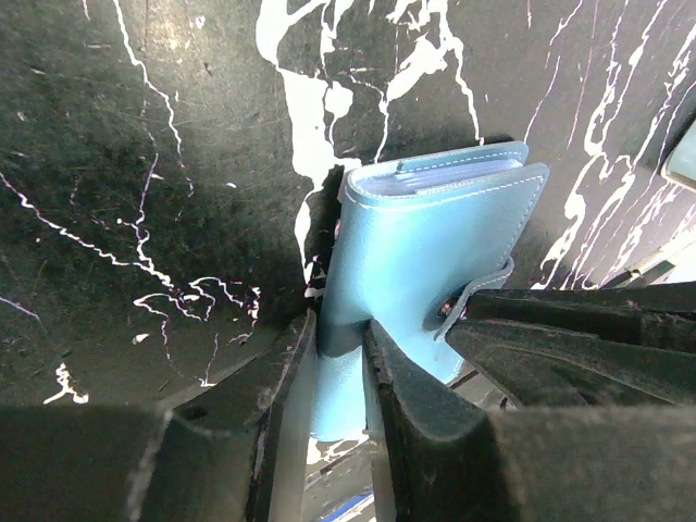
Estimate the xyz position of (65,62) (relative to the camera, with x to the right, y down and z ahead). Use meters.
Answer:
(-0.044, -0.031, 0.072)

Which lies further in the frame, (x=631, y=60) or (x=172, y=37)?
(x=631, y=60)

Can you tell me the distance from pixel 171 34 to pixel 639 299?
135 mm

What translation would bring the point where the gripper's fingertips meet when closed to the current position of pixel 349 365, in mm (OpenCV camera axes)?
(4, 15, 3)

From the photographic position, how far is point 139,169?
8.9 centimetres

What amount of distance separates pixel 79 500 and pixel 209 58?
0.252 feet

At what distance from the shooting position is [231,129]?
96mm

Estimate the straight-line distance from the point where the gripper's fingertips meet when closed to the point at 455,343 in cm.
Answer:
4.1

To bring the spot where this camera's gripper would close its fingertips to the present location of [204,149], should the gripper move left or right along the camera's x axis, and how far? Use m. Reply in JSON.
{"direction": "left", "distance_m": 0.025}

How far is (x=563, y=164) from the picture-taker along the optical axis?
193 millimetres

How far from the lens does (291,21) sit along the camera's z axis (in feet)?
0.297

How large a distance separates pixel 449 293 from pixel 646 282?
0.319 metres

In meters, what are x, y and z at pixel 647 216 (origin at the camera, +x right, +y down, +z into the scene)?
(0.196, -0.029, 0.307)

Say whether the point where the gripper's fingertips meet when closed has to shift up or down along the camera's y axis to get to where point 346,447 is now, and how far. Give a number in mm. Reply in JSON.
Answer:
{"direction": "down", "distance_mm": 74}

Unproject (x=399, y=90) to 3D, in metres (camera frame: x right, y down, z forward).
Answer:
(0.013, -0.042, 0.117)

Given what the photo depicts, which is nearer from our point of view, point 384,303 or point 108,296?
point 108,296

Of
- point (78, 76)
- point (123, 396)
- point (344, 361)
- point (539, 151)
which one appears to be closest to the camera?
point (78, 76)

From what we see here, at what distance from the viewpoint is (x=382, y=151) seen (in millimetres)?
126

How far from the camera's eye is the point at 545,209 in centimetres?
20.7

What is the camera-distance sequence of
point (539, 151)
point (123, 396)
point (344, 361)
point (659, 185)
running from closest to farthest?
point (123, 396)
point (344, 361)
point (539, 151)
point (659, 185)

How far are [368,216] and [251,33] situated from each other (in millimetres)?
49

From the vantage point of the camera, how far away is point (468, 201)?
0.132m

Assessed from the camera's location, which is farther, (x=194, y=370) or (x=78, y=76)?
(x=194, y=370)

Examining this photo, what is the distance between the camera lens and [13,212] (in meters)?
0.081

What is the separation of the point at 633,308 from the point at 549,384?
0.104 feet

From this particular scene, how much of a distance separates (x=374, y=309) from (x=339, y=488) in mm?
179

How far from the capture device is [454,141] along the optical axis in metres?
0.141
